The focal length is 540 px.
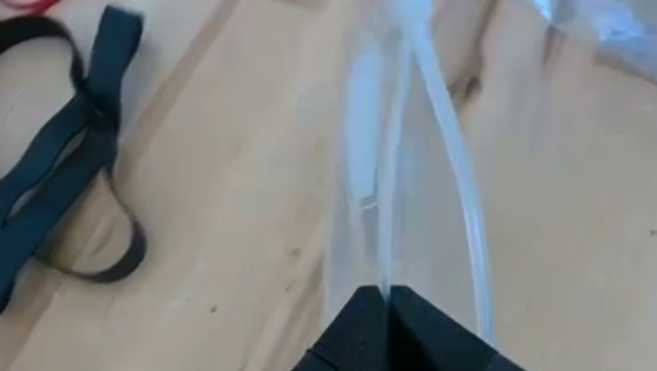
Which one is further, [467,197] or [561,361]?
[467,197]

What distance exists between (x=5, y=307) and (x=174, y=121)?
107 mm

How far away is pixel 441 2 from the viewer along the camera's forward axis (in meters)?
0.280

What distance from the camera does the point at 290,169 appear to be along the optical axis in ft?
0.796

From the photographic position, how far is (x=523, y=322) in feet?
0.700

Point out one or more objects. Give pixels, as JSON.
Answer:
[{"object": "clear zip bag", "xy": [422, 166]}]

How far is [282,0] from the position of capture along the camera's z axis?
28.2 cm

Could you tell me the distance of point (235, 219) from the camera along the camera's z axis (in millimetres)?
233

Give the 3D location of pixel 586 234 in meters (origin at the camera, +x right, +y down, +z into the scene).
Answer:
(0.110, 0.021, 0.228)

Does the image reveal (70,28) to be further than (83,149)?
Yes

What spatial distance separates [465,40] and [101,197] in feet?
0.618

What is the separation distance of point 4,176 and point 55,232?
32 mm

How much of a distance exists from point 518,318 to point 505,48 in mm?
132

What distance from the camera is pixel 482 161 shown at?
9.55 inches

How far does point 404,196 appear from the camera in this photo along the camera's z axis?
23.5 cm

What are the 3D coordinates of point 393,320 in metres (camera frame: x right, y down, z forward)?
(0.011, 0.022, 0.088)

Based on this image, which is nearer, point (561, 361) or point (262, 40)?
point (561, 361)

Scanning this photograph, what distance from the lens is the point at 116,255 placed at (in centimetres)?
22.7
